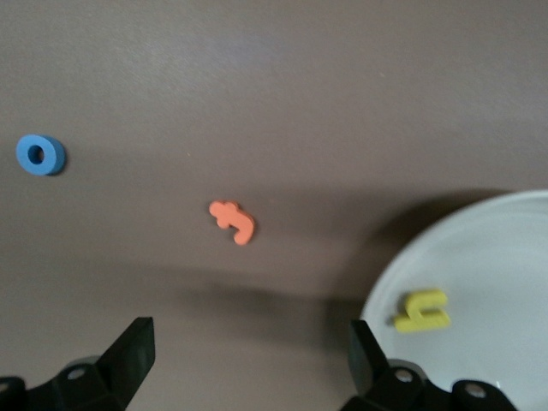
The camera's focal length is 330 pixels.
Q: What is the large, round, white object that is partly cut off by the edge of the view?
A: A plate or shallow bowl
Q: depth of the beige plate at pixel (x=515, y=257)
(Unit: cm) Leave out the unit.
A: 20.3
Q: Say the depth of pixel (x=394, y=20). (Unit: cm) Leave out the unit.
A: 18.3
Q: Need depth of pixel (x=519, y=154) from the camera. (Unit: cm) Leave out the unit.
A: 19.5
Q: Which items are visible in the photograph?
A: A blue ring-shaped piece, a curved orange piece, a yellow piece on a white dish, and black gripper fingers are visible.
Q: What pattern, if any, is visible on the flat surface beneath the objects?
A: None; it is plain
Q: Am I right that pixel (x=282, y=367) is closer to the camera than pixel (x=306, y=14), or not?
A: No.
